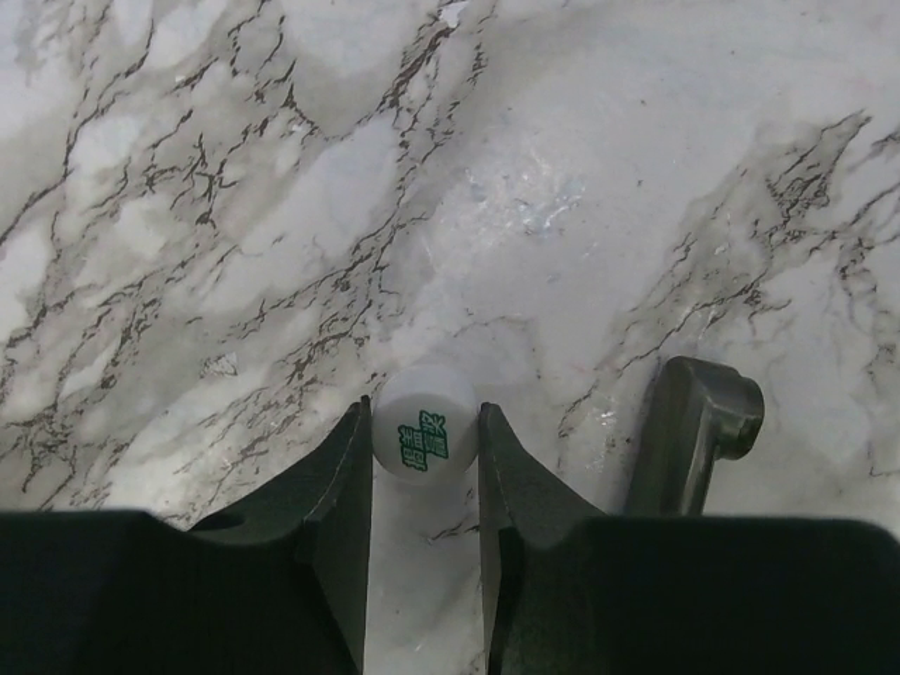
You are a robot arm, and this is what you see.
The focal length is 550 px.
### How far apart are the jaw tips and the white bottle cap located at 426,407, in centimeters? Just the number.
0.6

